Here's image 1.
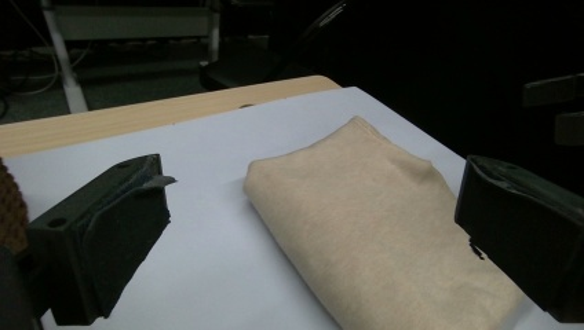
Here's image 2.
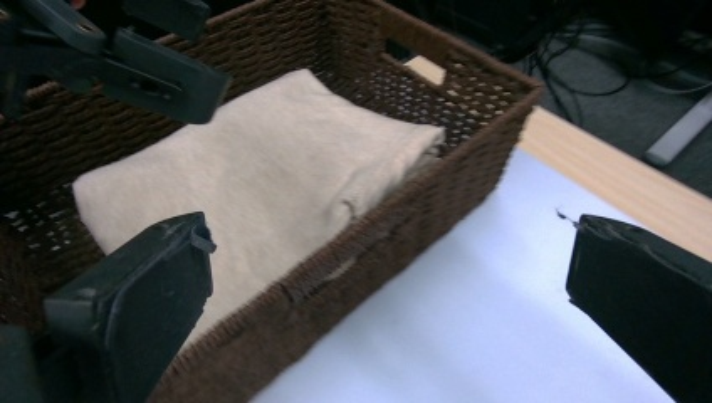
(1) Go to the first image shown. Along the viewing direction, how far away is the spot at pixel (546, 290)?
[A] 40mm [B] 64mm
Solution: [B] 64mm
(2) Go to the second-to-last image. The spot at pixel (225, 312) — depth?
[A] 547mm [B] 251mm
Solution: [B] 251mm
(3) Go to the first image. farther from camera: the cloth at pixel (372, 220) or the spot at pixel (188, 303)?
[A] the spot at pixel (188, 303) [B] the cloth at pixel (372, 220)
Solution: [B] the cloth at pixel (372, 220)
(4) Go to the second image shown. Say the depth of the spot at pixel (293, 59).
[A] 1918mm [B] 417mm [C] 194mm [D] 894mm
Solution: [B] 417mm
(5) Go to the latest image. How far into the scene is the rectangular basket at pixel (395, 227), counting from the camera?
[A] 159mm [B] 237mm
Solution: [B] 237mm
